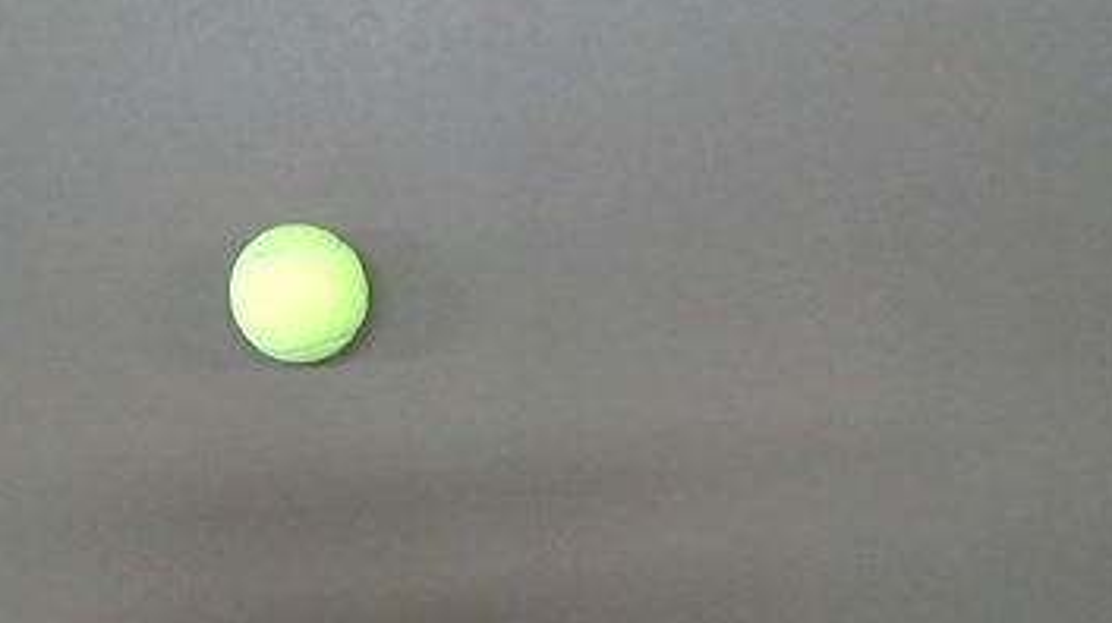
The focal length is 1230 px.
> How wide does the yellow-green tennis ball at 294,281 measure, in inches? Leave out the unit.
2.5
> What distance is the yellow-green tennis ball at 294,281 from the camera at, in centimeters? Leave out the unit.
57.5
